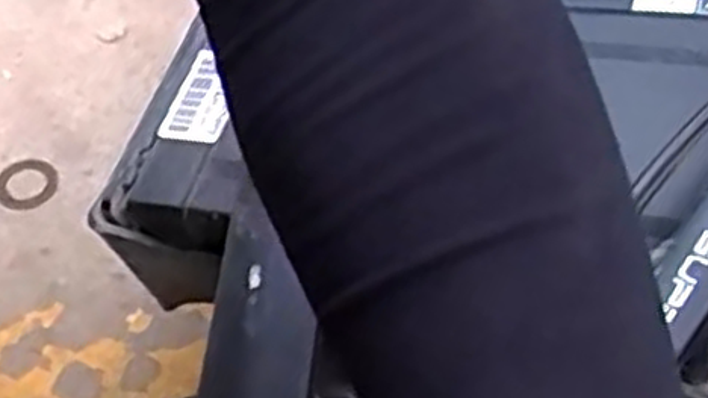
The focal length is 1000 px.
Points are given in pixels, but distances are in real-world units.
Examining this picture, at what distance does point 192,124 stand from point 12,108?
25.3 cm

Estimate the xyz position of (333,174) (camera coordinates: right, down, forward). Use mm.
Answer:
(-4, -5, 202)

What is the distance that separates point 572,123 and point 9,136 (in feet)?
1.661

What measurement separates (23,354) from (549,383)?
0.423m

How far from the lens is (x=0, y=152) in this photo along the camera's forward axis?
0.623m

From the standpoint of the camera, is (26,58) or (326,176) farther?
(26,58)

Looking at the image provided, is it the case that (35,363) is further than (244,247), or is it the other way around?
(35,363)

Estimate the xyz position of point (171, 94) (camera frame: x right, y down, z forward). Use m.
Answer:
(-0.084, -0.048, 0.465)

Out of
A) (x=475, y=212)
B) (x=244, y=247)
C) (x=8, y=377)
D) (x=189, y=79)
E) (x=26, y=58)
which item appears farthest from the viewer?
(x=26, y=58)

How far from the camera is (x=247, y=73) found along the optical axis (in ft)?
0.753

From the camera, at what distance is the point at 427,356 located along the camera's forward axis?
0.623ft

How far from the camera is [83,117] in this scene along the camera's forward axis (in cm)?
63.8

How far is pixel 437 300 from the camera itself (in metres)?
0.186

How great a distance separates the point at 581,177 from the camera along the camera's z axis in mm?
190

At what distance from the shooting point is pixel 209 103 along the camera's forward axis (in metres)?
0.443

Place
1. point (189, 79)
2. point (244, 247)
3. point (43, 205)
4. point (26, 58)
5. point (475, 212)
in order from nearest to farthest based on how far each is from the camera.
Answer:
point (475, 212)
point (244, 247)
point (189, 79)
point (43, 205)
point (26, 58)

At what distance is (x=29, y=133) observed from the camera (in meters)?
0.633

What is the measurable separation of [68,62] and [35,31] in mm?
40

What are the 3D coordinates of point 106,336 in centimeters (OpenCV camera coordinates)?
(-13.3, 7.4, 54.4)

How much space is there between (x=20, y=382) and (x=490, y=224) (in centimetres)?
40.6

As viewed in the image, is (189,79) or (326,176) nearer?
(326,176)

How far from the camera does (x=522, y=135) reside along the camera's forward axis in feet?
0.612

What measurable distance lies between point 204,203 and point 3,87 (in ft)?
0.987
